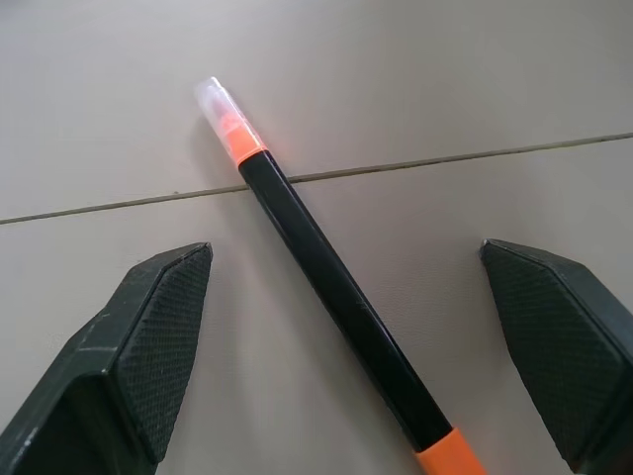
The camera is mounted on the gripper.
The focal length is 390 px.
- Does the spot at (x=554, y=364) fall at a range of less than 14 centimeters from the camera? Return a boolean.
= true
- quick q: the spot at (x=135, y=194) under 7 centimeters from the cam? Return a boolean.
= false
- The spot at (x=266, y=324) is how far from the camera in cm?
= 10.2
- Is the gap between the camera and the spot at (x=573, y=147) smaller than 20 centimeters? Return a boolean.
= true
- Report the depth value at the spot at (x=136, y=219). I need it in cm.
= 11.2
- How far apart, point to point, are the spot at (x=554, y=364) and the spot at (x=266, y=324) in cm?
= 6.5
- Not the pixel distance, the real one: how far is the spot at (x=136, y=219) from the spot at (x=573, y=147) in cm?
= 12.8
